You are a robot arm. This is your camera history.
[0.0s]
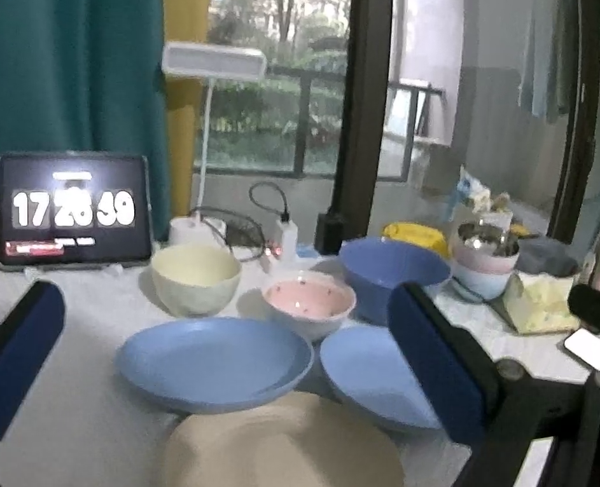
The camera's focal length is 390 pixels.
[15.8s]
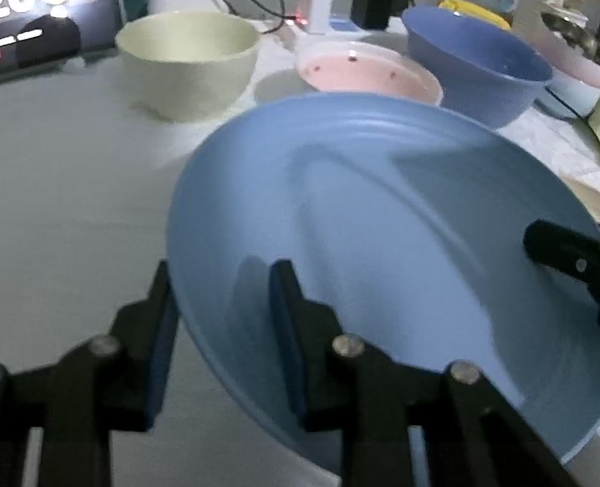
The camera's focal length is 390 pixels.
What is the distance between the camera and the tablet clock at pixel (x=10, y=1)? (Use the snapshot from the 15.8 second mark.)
~25 cm
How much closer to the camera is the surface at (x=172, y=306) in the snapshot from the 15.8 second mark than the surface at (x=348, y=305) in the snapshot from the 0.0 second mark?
39 cm
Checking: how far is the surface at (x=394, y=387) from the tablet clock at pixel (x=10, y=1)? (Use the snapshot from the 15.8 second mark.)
~44 cm
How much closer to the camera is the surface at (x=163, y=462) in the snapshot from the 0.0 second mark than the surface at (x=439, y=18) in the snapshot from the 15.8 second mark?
8 cm
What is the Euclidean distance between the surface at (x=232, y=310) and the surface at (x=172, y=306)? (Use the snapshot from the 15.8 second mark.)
~2 cm
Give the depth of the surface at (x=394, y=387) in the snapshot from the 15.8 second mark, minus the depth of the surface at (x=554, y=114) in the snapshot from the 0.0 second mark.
-94 cm
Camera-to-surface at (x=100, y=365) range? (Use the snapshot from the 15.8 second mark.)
~7 cm
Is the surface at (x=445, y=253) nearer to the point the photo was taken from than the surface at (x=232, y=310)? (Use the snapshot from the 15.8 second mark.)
nope
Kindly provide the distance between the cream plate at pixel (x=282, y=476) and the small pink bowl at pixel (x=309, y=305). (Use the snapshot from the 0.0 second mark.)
~27 cm
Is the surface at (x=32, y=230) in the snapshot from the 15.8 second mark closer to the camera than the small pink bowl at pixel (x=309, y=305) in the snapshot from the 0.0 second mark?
yep
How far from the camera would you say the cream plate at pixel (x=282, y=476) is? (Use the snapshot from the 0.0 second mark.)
~29 cm
